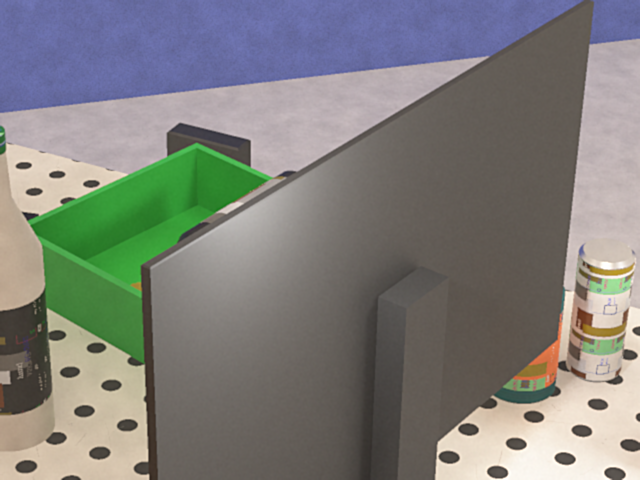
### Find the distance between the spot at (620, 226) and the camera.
around 3.74 meters

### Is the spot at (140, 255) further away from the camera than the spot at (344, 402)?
yes

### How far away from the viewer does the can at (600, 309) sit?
around 1.59 meters

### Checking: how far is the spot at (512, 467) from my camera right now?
around 1.52 meters

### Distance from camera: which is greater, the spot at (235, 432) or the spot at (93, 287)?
the spot at (93, 287)

